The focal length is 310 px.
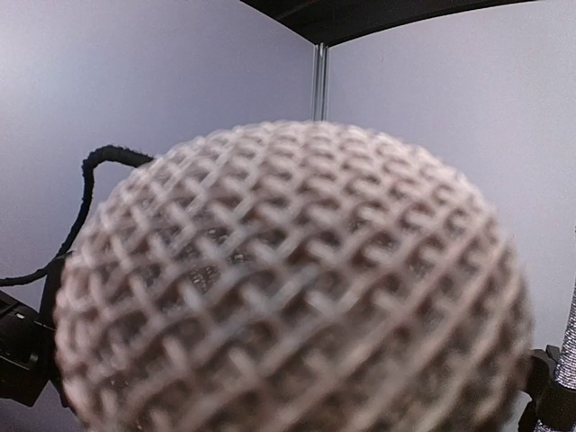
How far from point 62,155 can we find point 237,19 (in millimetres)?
474

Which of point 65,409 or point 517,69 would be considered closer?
point 65,409

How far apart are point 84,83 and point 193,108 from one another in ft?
0.721

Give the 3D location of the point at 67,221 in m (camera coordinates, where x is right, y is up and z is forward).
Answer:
(-0.368, -0.013, 0.408)

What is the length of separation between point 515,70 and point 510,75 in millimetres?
15

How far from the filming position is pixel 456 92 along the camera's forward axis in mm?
545

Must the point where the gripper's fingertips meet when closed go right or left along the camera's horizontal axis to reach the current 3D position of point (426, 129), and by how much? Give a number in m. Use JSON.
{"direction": "right", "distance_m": 0.287}

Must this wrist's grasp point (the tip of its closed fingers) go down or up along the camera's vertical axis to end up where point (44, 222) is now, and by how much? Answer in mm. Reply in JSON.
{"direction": "up", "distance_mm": 40}

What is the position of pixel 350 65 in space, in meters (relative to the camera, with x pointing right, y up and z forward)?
(0.155, 0.397, 0.741)

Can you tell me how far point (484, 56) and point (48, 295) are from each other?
76.6 cm

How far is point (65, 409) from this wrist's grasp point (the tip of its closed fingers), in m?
0.558

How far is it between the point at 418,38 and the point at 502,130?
0.304m

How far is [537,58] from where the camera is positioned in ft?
1.353

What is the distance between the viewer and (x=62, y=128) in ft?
1.264

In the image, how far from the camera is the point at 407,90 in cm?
62.8

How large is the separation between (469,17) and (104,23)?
29.37 inches

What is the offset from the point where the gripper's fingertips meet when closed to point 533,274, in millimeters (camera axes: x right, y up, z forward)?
(438, -57, 338)

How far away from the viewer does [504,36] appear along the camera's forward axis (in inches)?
17.98

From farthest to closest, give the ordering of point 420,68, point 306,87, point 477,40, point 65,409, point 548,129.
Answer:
point 306,87, point 420,68, point 477,40, point 548,129, point 65,409

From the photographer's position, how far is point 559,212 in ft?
1.315

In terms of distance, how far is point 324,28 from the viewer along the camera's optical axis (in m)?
2.579

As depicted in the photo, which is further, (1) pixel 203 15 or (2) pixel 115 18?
(1) pixel 203 15

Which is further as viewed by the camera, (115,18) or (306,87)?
(306,87)

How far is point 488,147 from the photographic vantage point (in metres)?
0.503

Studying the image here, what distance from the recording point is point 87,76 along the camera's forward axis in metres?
0.401

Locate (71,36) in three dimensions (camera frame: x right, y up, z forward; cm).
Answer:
(-37.7, 30.3, 36.4)

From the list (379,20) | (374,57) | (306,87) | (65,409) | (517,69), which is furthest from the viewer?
(379,20)
